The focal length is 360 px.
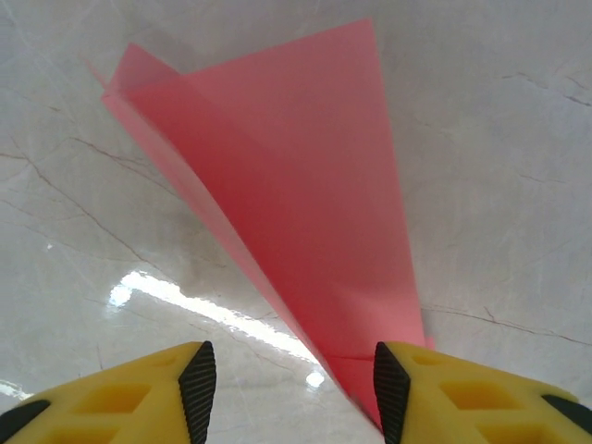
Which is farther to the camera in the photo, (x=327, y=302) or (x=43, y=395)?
(x=327, y=302)

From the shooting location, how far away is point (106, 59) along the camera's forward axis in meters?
0.10

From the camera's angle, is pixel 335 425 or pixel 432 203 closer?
pixel 432 203

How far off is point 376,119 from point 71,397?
0.336ft

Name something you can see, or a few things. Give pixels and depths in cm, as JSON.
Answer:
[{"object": "salmon-pink paper plane", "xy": [305, 212], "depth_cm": 11.5}, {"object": "pale marbled table", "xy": [500, 139], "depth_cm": 11.7}]

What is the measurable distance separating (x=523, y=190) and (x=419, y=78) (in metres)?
0.05

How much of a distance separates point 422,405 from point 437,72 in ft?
0.31

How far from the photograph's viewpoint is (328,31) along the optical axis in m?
0.10

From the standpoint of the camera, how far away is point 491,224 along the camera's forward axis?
0.12 metres

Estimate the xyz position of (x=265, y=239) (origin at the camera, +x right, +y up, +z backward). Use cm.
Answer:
(-0.8, -0.5, -11.7)

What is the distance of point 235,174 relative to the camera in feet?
0.36

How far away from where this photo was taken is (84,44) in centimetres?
10.1

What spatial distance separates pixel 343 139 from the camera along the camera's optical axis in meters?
0.11

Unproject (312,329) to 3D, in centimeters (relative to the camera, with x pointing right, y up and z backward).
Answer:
(0.8, -3.8, -12.8)

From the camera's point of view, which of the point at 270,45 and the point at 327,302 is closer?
the point at 270,45

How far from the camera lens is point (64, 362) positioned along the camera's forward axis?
12.5cm

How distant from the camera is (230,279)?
122mm

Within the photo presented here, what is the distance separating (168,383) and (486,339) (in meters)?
0.12
